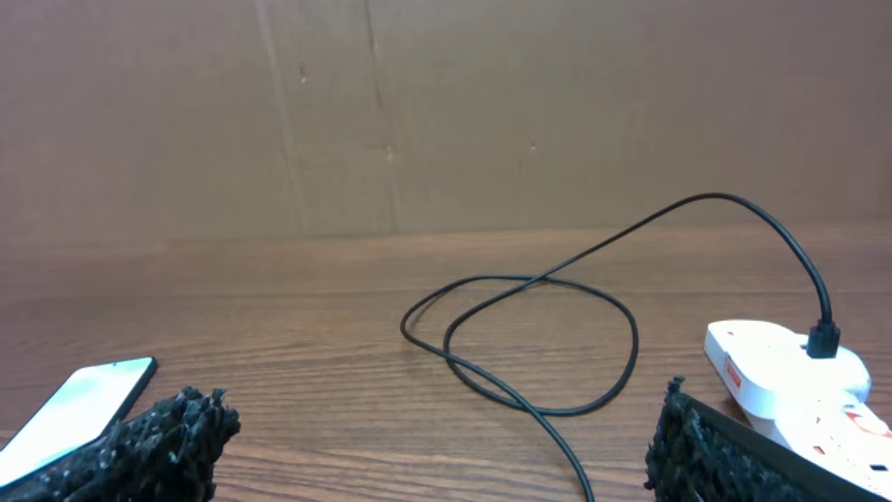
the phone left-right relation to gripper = left
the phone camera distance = 379 millimetres
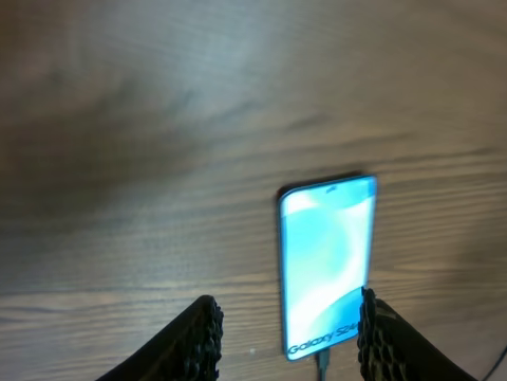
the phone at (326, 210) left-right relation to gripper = right
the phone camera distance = 241 millimetres
